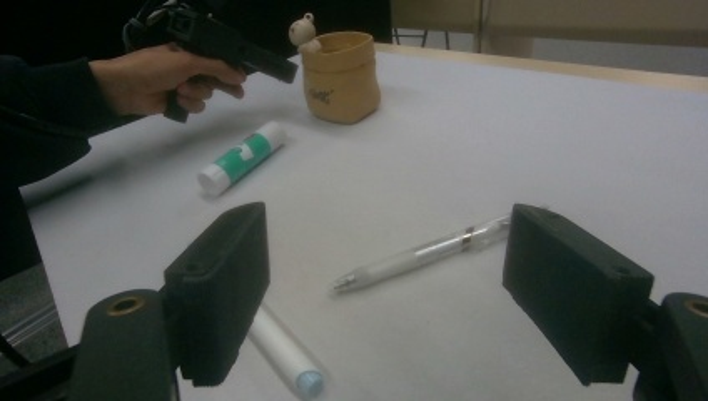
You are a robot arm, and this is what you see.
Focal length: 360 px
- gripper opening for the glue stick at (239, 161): 2.5 cm.
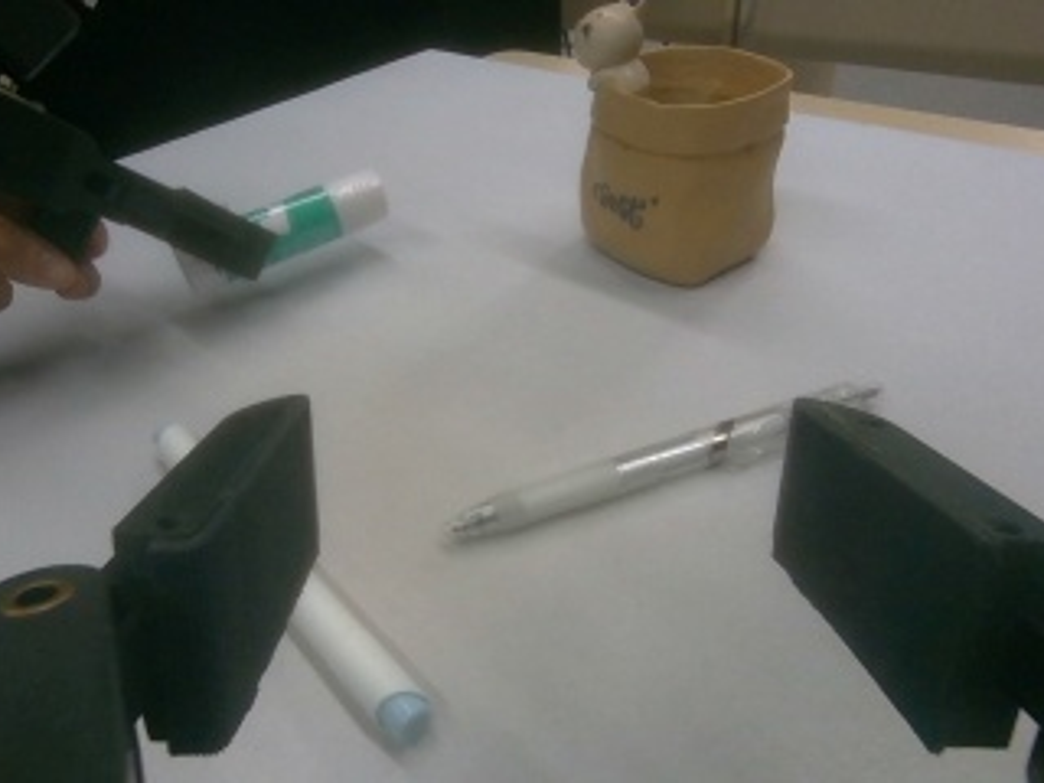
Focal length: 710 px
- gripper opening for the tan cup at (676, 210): 7.4 cm.
